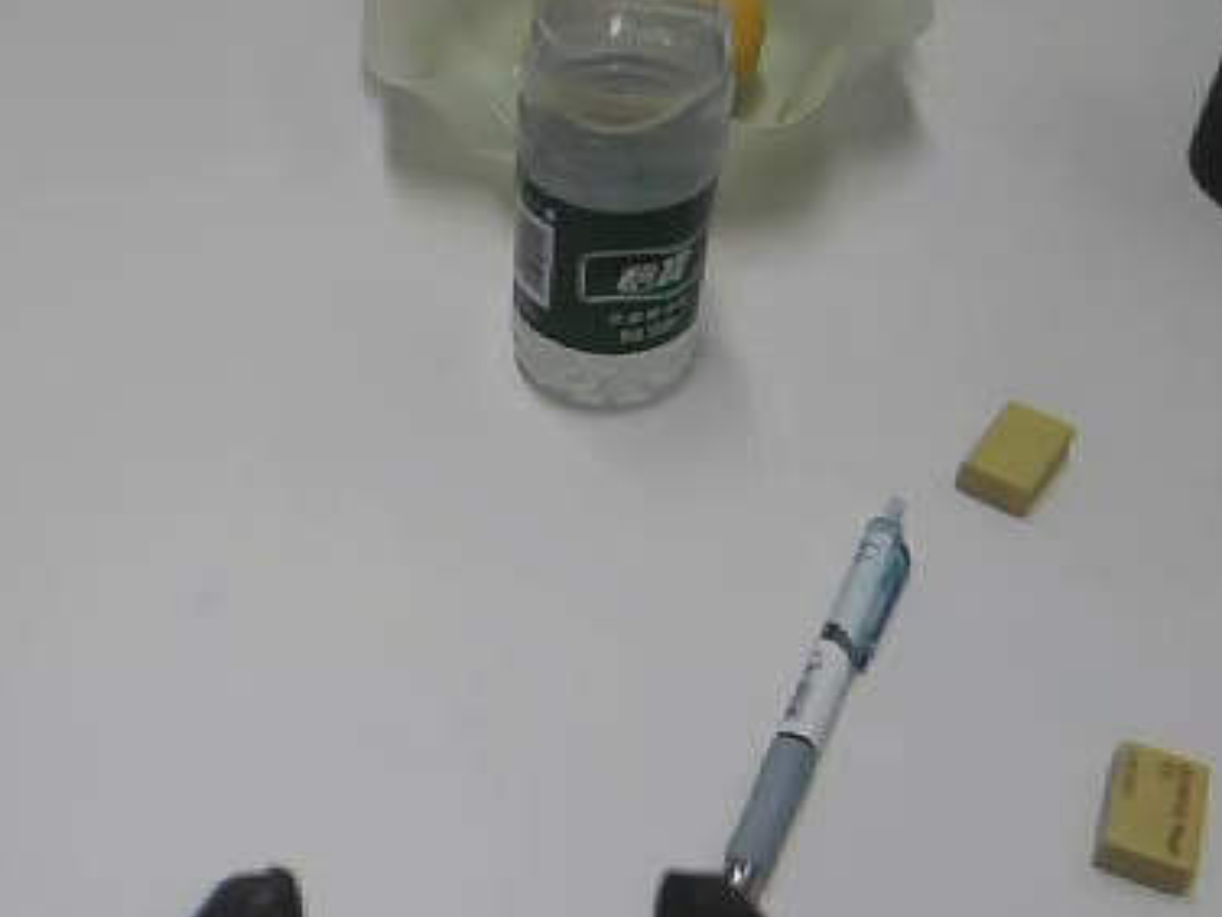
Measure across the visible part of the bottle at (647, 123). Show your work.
Real span ≈ 5.6 cm
Endpoints: (523, 117), (727, 127)
Span in pixels = √((727 - 523)² + (127 - 117)²) = 204 px
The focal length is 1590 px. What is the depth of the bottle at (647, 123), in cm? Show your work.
Distance = focal length · real span / span in pixels = 1590 · 5.6 / 204 = 43.6 cm
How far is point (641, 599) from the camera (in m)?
0.450
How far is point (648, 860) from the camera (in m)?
0.395
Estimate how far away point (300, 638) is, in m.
0.445
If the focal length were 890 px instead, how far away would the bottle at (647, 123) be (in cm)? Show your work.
Distance = focal length · real span / span in pixels = 890 · 5.6 / 204 = 24.4 cm
